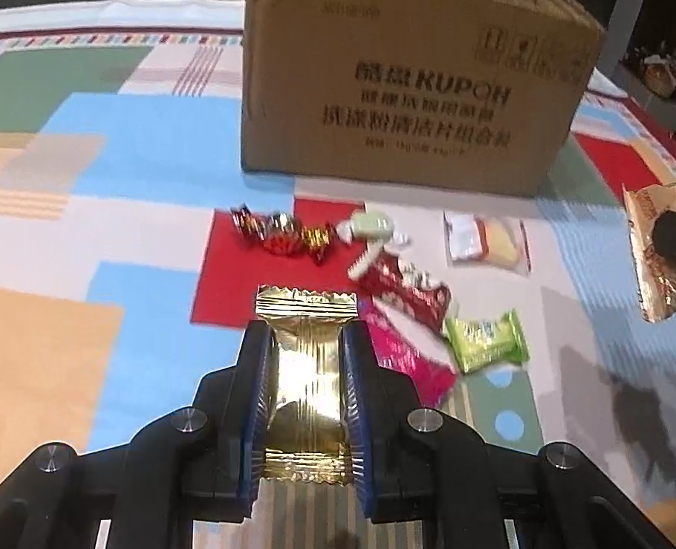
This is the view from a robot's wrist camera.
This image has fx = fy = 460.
Tell me the distance from the viewpoint to the surface at (272, 138).
(A) 13cm
(B) 28cm
Answer: (B)
What distance separates the surface at (507, 175) from the camera?
(A) 32cm
(B) 48cm
Answer: (A)
I want to know how far the surface at (239, 235) is from the camera.
(A) 27cm
(B) 40cm
(C) 59cm
(D) 87cm
Answer: (A)
How far into the scene is the surface at (31, 353), counting from the camera?
(A) 9cm
(B) 41cm
(C) 19cm
(D) 4cm
Answer: (C)
Is the surface at (284, 535) nearer the camera than the surface at (316, 252), or is it the reverse?
(A) the surface at (284, 535)
(B) the surface at (316, 252)
Answer: (A)
Give the depth of the surface at (658, 403) relative to the camera.
(A) 3cm
(B) 23cm
(C) 6cm
(D) 11cm
Answer: (B)
Estimate how far the surface at (284, 535) lies from the surface at (658, 403) in the physical scene.
(A) 7cm
(B) 4cm
(C) 23cm
(D) 13cm
Answer: (C)
